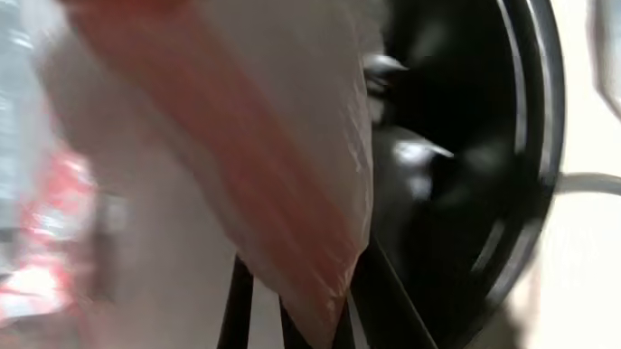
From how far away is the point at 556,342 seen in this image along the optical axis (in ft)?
1.635

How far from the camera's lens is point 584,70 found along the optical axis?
0.446 m

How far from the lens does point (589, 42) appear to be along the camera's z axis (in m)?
0.439

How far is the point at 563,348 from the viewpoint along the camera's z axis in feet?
1.639

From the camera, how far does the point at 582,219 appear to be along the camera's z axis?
473 millimetres

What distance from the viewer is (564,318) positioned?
1.619ft

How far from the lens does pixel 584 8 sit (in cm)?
43.3

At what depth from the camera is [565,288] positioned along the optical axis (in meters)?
0.487
